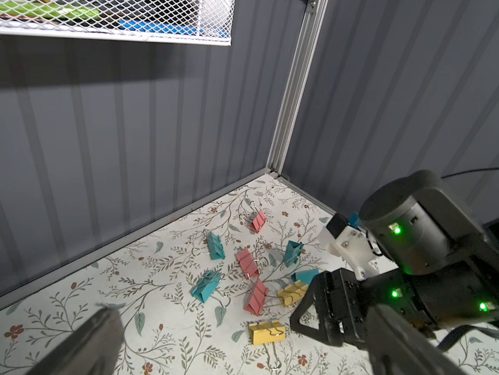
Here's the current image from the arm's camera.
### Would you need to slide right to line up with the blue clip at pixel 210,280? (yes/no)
No.

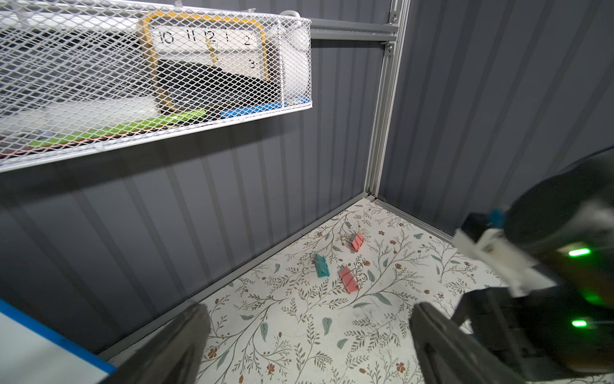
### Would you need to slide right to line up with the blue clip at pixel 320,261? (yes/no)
Yes.

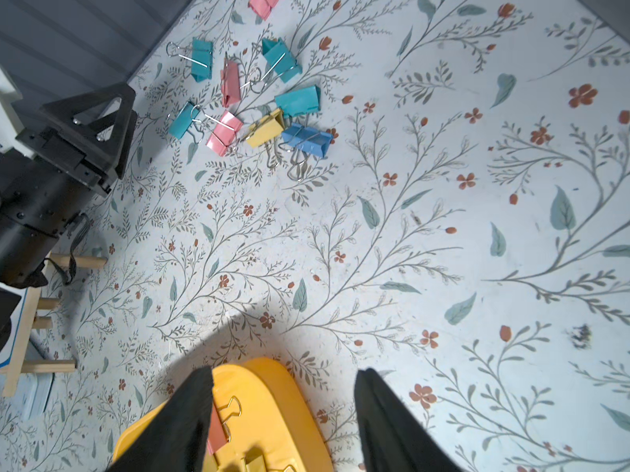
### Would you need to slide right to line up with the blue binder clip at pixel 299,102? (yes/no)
Yes.

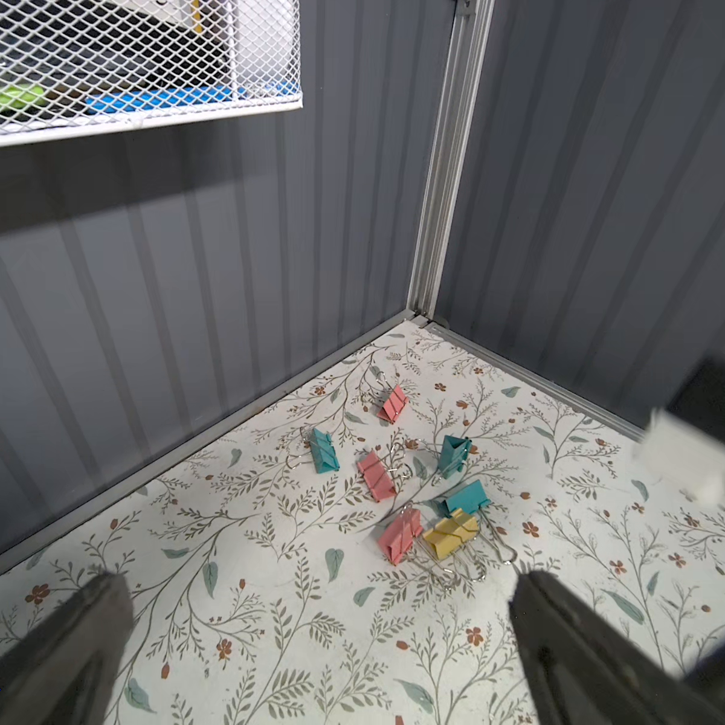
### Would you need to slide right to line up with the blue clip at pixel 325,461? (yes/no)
Yes.

